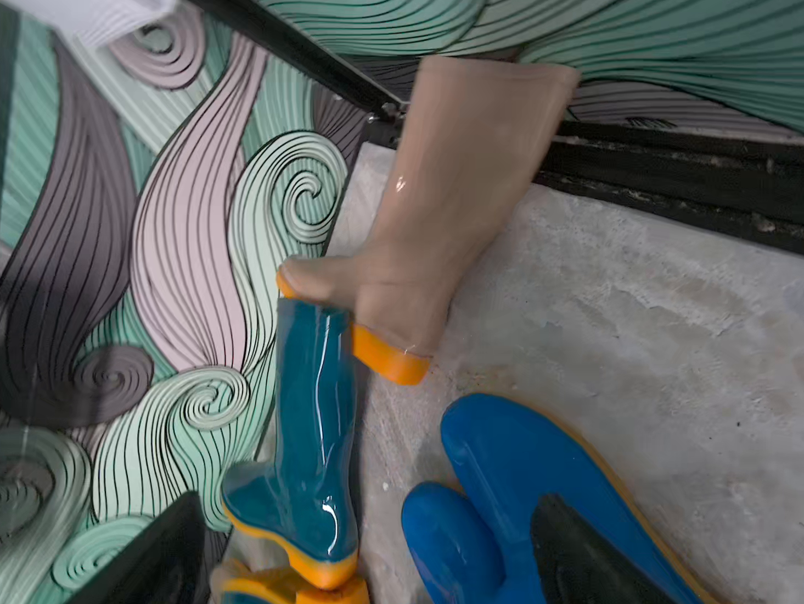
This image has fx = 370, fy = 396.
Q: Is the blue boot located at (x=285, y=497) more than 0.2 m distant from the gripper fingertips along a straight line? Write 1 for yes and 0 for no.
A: 1
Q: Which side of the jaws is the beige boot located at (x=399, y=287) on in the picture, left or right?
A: right
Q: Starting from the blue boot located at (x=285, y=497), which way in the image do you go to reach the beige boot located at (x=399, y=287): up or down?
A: up
